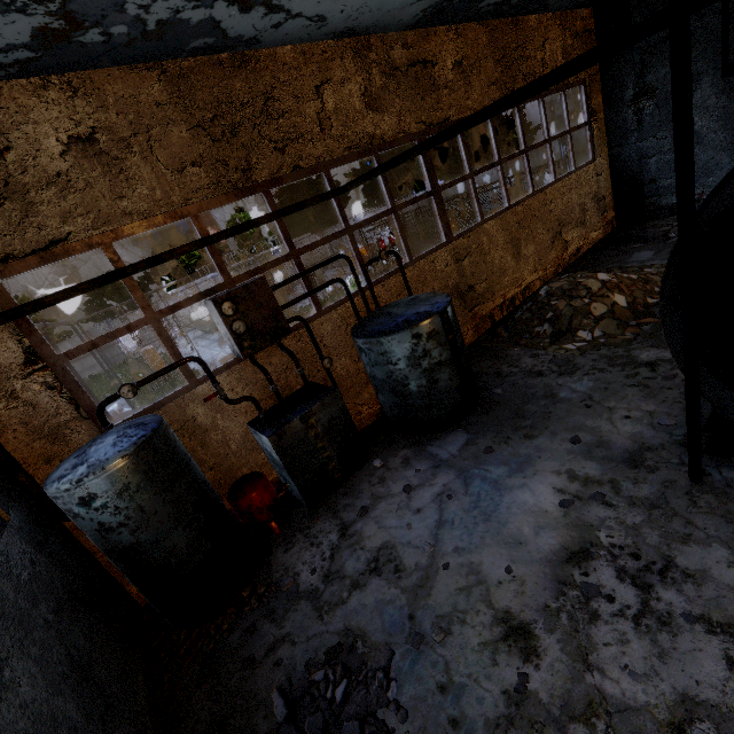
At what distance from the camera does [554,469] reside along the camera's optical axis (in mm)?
5156

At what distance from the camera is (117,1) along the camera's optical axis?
12.7 feet

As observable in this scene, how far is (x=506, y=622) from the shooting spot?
12.2 feet

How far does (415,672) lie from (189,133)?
293 inches

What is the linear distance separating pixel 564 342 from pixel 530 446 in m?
3.41

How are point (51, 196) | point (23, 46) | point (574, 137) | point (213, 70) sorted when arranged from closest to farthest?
1. point (23, 46)
2. point (51, 196)
3. point (213, 70)
4. point (574, 137)

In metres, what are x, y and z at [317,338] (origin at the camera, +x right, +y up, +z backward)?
(-0.96, 0.54, -7.08)

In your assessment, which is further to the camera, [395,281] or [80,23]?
[395,281]

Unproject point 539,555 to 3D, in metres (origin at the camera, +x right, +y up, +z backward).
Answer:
(1.97, -2.15, -4.18)

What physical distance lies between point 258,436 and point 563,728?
4.98 metres

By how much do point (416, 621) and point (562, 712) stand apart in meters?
1.49

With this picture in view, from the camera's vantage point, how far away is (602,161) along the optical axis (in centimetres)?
1295

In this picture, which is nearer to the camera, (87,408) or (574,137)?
(87,408)

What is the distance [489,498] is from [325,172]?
6257 millimetres

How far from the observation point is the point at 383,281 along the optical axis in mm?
7875

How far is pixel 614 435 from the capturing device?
5.30m

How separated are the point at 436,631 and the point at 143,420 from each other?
14.2 ft

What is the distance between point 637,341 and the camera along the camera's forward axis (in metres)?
7.10

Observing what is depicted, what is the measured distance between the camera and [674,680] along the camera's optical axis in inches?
115

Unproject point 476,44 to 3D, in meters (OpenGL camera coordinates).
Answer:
(2.61, 7.70, -8.75)

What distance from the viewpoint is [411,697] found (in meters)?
3.46

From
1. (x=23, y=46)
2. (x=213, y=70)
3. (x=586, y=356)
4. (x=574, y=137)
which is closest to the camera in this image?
(x=23, y=46)
